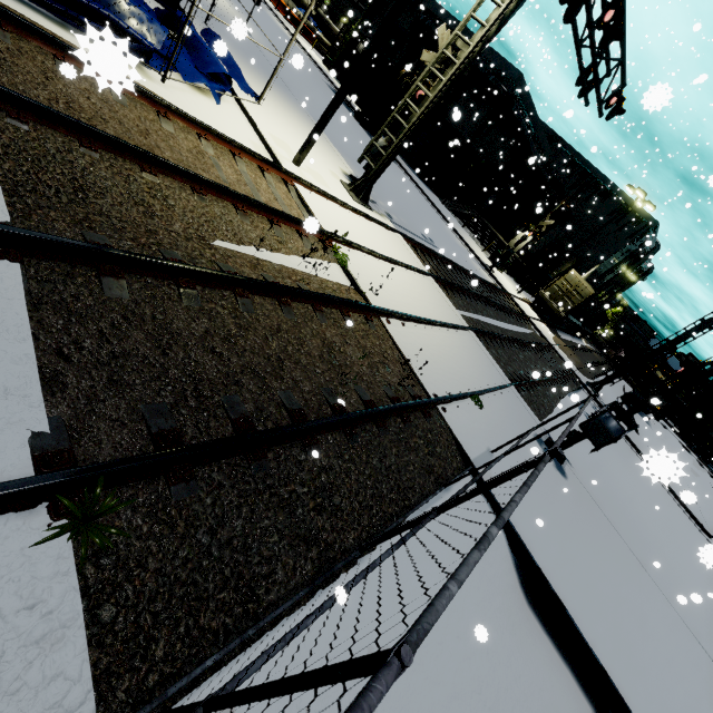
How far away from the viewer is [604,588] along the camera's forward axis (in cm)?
642

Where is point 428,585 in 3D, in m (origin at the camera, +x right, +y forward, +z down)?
(0.78, 3.86, 2.48)

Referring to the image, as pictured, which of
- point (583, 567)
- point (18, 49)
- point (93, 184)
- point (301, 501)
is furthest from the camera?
point (583, 567)

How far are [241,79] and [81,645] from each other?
541 inches

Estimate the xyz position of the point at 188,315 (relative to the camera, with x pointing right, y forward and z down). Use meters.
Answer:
(-1.77, 3.77, -0.43)

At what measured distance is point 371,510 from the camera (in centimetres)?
392

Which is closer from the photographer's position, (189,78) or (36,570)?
(36,570)

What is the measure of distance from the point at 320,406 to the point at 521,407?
7.64 m

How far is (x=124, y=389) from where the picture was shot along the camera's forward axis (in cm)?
284

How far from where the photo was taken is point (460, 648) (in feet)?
12.1

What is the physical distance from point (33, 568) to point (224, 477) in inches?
48.3

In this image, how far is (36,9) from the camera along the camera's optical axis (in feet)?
19.1

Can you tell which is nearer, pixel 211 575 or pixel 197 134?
pixel 211 575

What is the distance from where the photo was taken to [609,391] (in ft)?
109

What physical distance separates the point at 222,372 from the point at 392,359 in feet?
11.6

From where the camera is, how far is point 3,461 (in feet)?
6.77

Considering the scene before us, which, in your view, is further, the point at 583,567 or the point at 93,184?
the point at 583,567

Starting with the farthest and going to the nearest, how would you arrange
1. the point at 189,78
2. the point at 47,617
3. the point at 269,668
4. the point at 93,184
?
the point at 189,78
the point at 93,184
the point at 269,668
the point at 47,617

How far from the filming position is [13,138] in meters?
3.66

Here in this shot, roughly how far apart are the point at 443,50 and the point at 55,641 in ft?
43.3

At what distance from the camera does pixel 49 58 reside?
4.95 m

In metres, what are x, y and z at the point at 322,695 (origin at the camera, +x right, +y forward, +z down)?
(-0.24, 2.57, 2.44)

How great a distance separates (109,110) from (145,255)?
11.1ft
